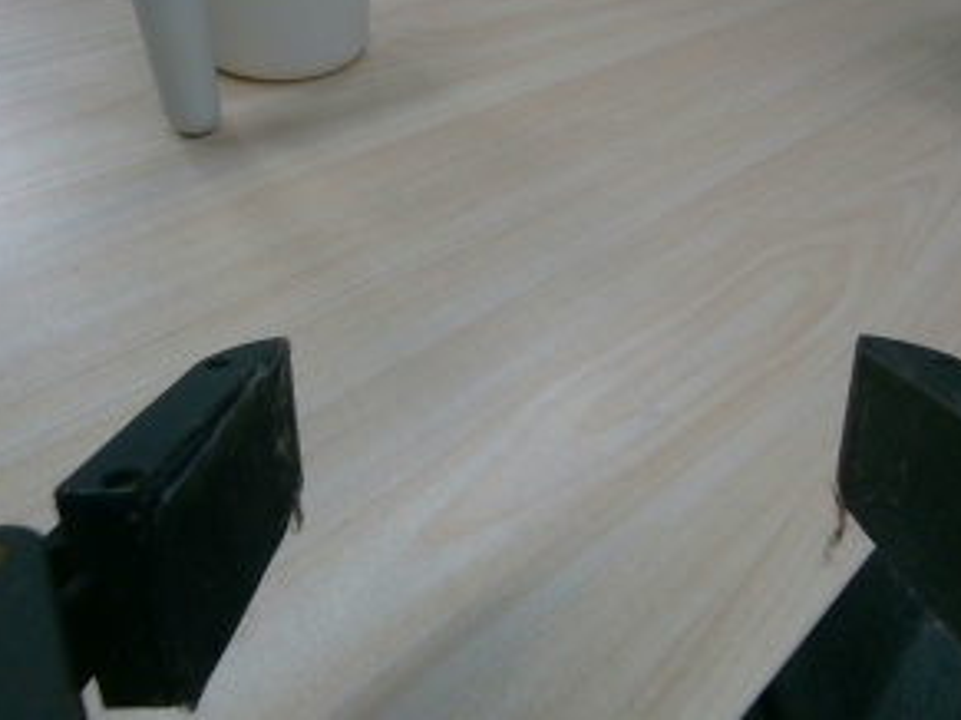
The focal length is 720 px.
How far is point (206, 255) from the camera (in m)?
0.196
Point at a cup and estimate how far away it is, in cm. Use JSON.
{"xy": [285, 4], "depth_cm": 23.8}
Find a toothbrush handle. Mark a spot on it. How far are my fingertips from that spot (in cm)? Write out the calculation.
Where the fingertips would meet: at (580, 365), depth ≈ 11.2 cm
Toothbrush handle: at (170, 28), depth ≈ 20.1 cm
Forward = object depth - fingertip depth = 20.1 - 11.2 = 8.9 cm
Right of the fingertips ≈ -10.8 cm
Down from the fingertips ≈ -9.0 cm
Straight-line distance = sqrt(forward^2 + right^2 + down^2) = sqrt(8.9^2 + (-10.8)^2 + (-9.0)^2) = 16.6 cm
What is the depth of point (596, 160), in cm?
25.9
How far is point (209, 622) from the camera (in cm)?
7.3
